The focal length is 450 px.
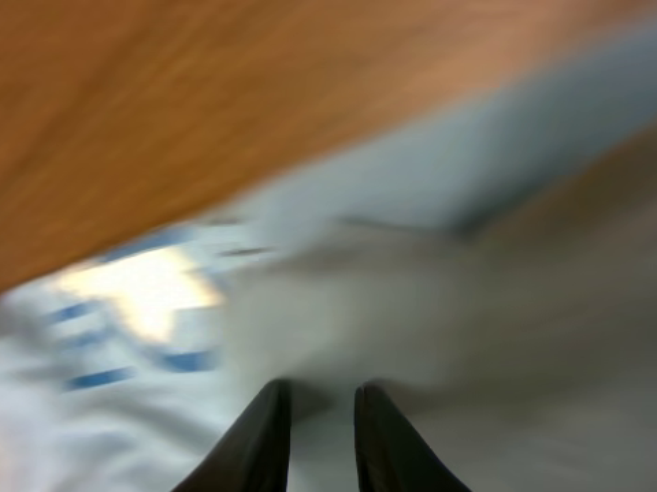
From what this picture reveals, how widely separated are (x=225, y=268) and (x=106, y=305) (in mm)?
67

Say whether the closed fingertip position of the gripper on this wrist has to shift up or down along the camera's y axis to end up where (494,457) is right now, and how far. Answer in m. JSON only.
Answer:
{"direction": "down", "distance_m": 0.029}

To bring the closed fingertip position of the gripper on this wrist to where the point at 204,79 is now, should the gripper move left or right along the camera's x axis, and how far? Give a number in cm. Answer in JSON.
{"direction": "left", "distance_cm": 4.1}

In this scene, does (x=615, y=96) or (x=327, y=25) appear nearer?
(x=615, y=96)

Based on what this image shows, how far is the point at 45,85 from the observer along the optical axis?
18.2 centimetres

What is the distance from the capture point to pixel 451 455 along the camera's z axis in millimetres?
138

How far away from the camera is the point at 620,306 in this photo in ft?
0.38

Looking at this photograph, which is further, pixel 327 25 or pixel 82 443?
pixel 82 443

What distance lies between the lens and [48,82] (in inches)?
7.13

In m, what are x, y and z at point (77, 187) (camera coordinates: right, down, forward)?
(-0.106, -0.025, 0.185)

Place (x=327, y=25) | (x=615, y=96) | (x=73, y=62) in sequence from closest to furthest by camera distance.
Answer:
1. (x=615, y=96)
2. (x=327, y=25)
3. (x=73, y=62)

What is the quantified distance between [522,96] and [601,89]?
18 mm

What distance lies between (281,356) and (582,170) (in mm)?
109

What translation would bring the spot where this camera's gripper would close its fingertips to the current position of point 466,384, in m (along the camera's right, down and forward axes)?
(0.043, 0.007, 0.038)

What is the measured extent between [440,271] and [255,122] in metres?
0.08

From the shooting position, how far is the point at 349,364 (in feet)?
0.48

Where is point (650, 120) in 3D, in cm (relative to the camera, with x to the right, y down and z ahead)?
(7.7, -3.0, 10.7)

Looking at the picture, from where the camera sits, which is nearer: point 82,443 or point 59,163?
point 59,163

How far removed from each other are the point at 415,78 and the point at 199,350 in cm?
12.5

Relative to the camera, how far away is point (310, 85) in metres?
0.14

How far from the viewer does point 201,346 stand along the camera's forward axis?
0.563 feet

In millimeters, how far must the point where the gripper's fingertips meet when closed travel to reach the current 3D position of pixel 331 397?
56

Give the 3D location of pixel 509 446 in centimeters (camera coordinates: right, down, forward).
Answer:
(5.4, 6.0, 13.2)

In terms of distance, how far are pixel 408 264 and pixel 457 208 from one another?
0.02m

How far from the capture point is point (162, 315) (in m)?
0.18

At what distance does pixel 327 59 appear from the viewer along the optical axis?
134 millimetres

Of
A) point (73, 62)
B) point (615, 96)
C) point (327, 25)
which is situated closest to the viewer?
point (615, 96)
